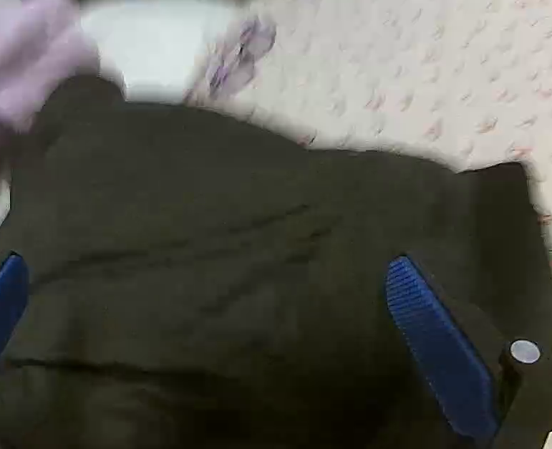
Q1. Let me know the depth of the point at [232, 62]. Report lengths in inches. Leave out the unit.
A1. 18.6

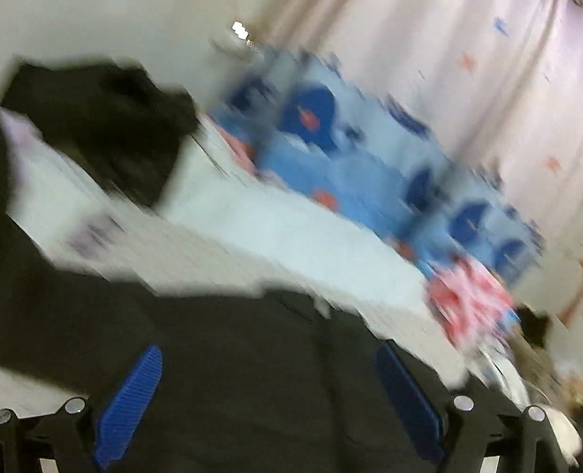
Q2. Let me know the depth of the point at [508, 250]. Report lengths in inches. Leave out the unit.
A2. 44.6

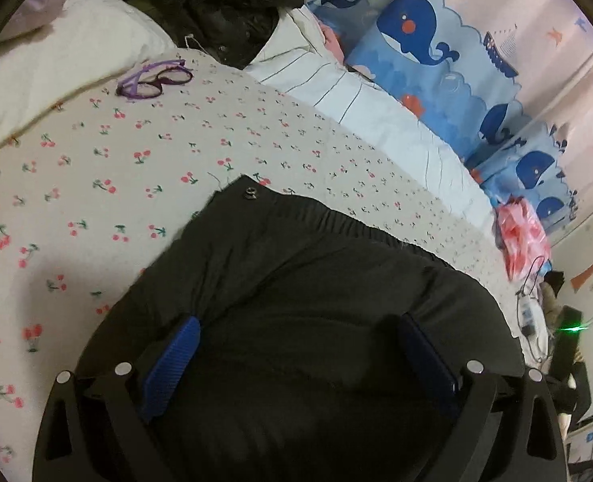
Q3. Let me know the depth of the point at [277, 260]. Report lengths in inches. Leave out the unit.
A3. 6.1

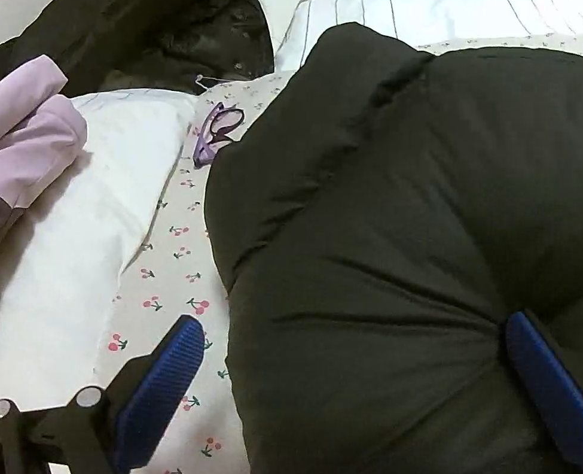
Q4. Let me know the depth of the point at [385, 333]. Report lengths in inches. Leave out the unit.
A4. 4.4

